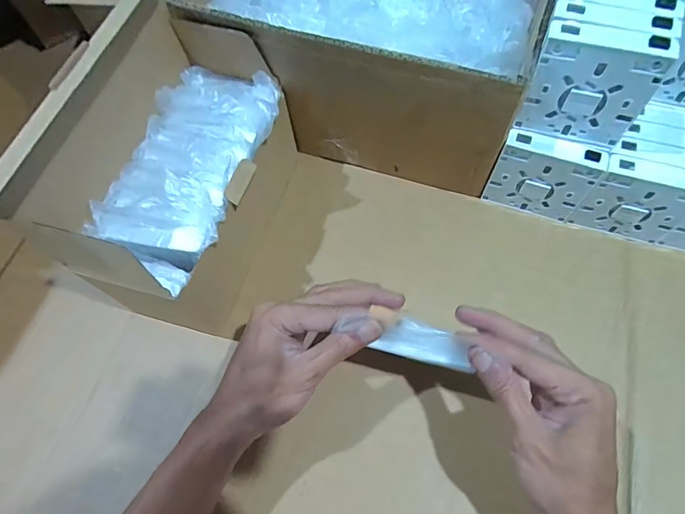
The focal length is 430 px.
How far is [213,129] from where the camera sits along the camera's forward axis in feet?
1.23

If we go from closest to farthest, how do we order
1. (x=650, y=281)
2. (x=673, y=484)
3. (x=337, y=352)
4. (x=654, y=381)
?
1. (x=337, y=352)
2. (x=673, y=484)
3. (x=654, y=381)
4. (x=650, y=281)

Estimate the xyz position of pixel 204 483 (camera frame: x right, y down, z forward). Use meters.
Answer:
(-0.090, 0.148, 0.278)

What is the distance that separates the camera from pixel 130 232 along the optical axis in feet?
1.13

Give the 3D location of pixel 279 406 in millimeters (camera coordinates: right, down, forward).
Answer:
(-41, 99, 282)

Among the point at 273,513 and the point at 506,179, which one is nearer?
the point at 273,513

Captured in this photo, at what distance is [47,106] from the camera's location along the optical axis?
27.6cm

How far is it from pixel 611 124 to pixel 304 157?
0.29 metres

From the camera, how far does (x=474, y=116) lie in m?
0.35

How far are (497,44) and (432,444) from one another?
363mm

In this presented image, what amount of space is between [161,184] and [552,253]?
1.182ft

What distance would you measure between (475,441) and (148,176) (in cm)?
34.2

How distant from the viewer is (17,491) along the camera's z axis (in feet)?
1.15

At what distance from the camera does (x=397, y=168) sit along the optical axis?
45.6 centimetres

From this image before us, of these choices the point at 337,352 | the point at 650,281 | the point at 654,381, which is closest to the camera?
the point at 337,352

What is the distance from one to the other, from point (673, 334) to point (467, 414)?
20.7 centimetres

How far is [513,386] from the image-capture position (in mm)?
262

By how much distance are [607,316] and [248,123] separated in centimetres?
36.8

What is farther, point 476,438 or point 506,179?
point 506,179

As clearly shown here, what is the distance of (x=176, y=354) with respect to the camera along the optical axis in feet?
1.29

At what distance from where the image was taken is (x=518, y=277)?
0.42 meters

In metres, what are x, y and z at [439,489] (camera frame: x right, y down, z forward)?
(0.078, 0.186, 0.334)

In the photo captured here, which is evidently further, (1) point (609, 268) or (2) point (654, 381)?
(1) point (609, 268)
